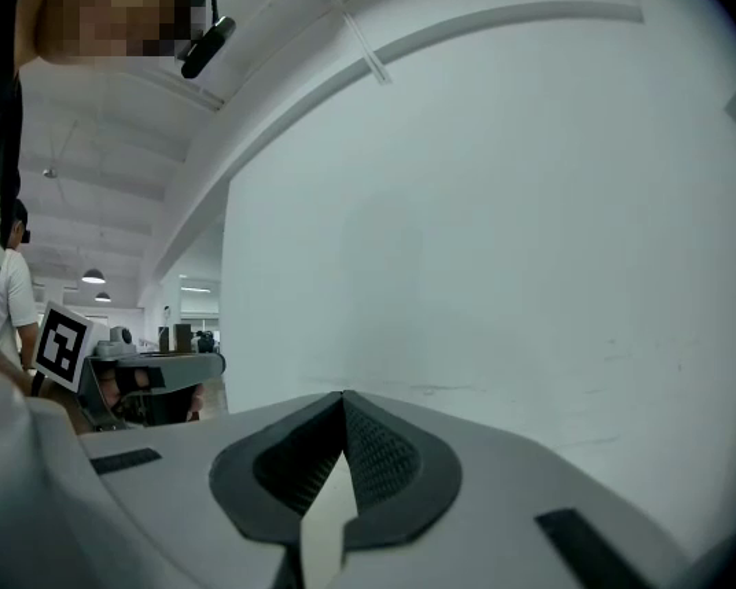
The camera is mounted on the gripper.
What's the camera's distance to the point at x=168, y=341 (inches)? ~86.8 inches
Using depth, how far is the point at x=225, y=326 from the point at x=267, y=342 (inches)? ~14.8 inches
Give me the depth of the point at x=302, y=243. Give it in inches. ~25.8 inches
